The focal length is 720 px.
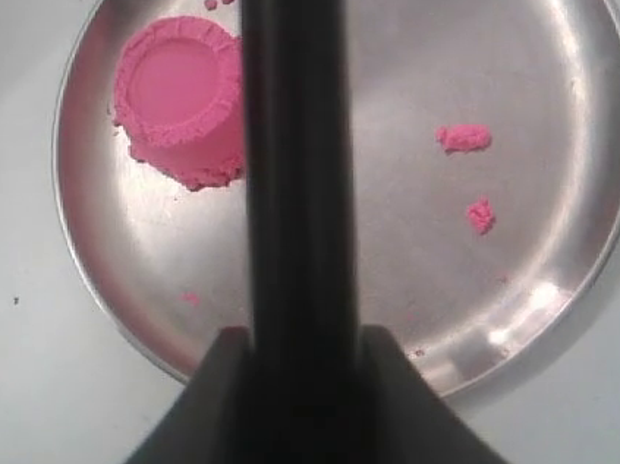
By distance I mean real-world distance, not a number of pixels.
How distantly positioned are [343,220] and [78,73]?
0.286 m

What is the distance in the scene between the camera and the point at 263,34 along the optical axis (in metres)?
0.108

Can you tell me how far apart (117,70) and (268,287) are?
0.255 meters

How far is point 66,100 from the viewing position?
1.156 feet

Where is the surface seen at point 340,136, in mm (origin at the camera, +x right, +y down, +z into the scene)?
(5, -14, 109)

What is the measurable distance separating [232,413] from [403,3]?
29.2cm

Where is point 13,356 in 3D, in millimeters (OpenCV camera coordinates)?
(-141, 59, 342)

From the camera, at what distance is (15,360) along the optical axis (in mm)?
342

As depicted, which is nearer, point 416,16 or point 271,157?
point 271,157

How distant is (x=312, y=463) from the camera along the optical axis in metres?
0.104

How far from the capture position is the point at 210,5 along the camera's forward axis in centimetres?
36.0

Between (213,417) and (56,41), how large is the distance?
33.9 centimetres

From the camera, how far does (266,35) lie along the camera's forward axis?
0.108 meters

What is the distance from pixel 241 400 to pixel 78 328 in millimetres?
260

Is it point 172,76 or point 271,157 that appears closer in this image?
point 271,157

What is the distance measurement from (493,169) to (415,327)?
0.078m

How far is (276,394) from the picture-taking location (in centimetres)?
10.5

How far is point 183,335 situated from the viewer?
1.072 feet

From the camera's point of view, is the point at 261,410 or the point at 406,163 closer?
the point at 261,410

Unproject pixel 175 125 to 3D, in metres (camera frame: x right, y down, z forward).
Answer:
(-0.059, -0.047, 0.316)

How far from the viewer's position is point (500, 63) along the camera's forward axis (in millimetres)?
333
